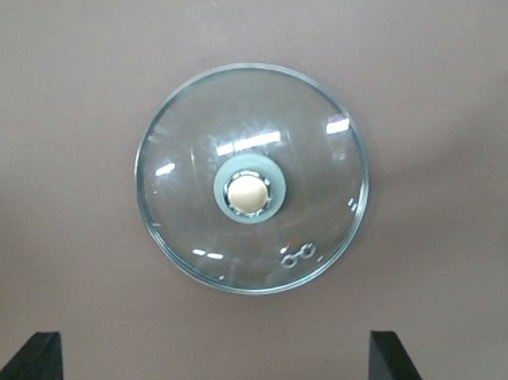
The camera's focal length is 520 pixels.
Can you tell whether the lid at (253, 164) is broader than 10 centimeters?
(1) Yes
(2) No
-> 1
